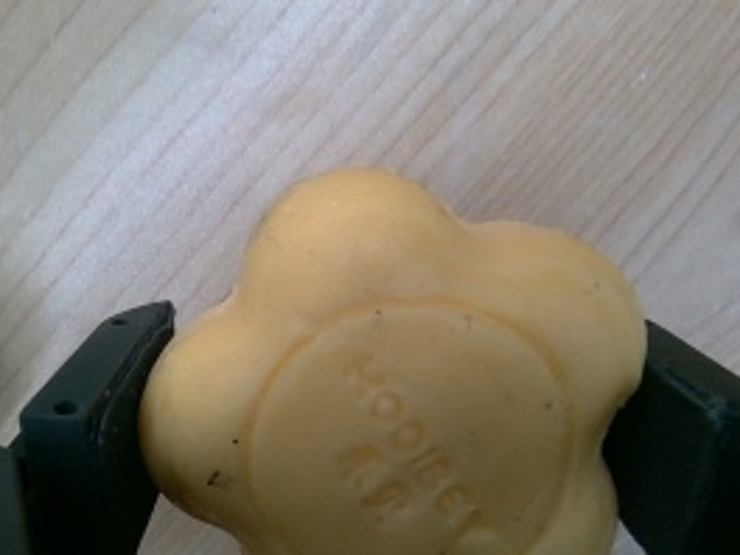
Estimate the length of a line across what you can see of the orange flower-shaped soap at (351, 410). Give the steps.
Physical size ≈ 5.9 cm
Edges: (169, 349), (612, 499)
Apparent size = √((612 - 169)² + (499 - 349)²) = 468 px
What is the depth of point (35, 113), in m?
0.116
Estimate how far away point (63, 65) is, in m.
0.115
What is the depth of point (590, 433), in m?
0.072
